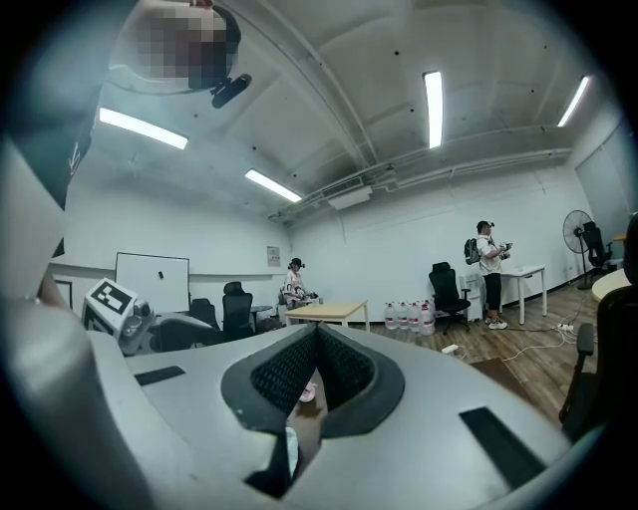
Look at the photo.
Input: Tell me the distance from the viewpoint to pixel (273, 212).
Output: Maybe 158.9 in.
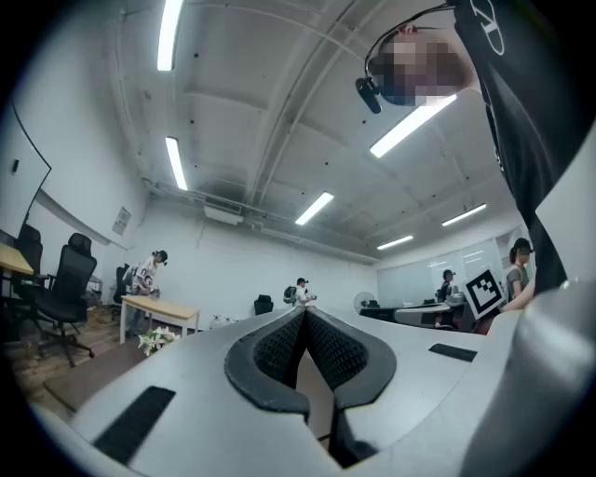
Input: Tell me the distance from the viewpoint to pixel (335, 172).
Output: Maybe 116.6 in.
